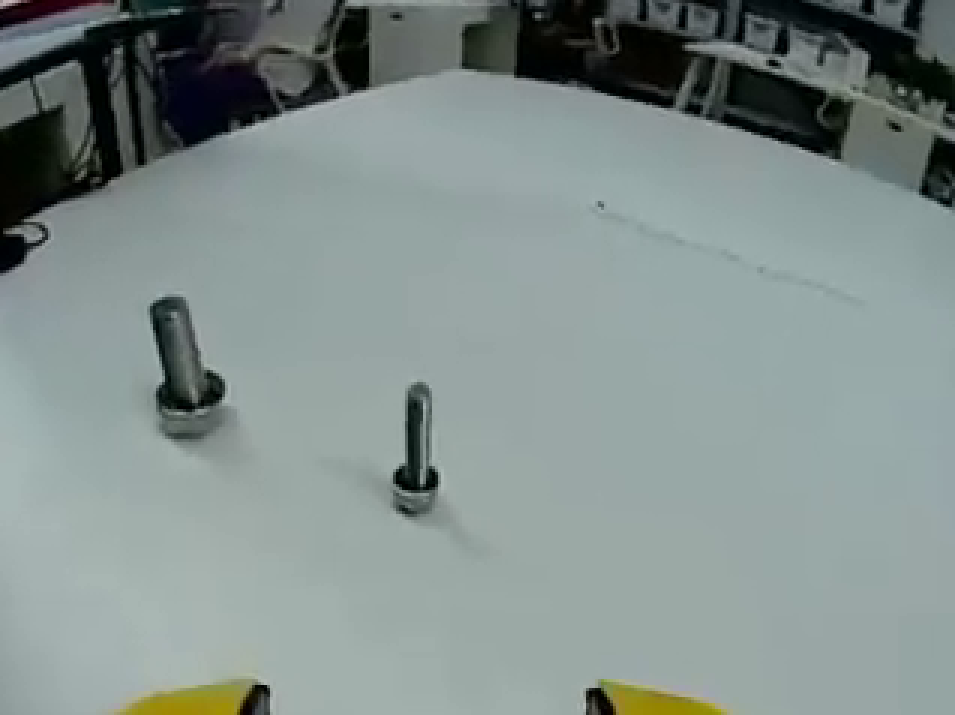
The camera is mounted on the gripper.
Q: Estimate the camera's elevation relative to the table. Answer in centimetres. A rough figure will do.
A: 21 cm
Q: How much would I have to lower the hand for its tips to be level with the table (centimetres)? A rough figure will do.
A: 8 cm
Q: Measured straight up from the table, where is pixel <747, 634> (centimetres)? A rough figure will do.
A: 0 cm
